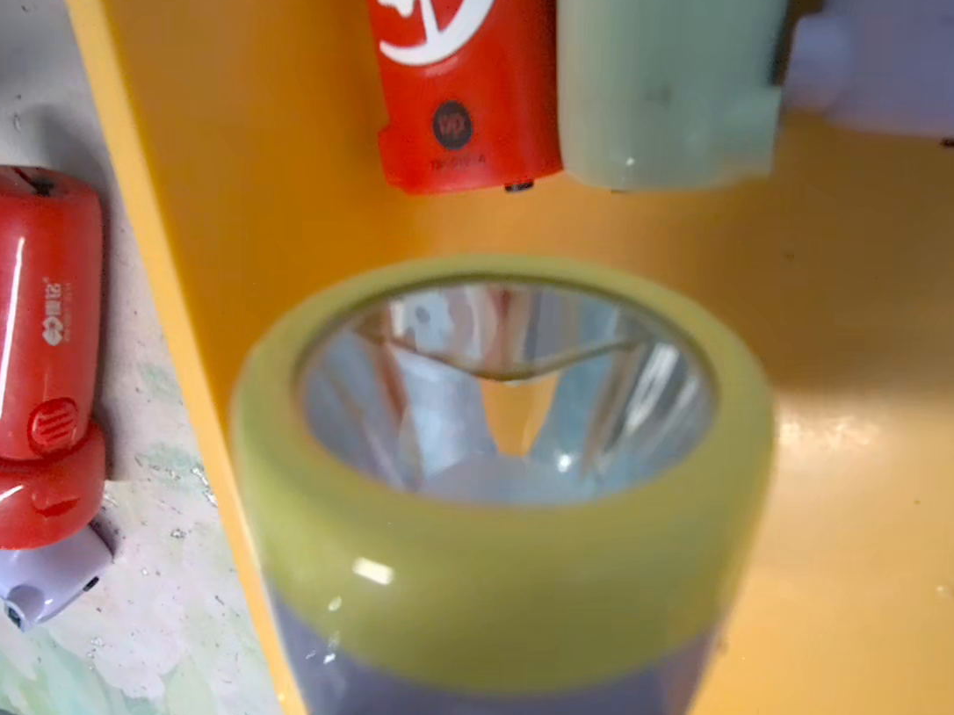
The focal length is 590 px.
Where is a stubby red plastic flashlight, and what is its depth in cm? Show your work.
Location: (28, 469)
Opposite edges: (28, 547), (32, 168)
Apparent size = √((32 - 28)² + (547 - 168)²) = 379 px
Physical size ≈ 12.4 cm
Depth = focal length × physical size / apparent size = 590 × 12.4 / 379 = 19.3 cm
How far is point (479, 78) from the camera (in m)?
0.106
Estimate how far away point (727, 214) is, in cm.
12.4
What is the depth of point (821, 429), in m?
0.129
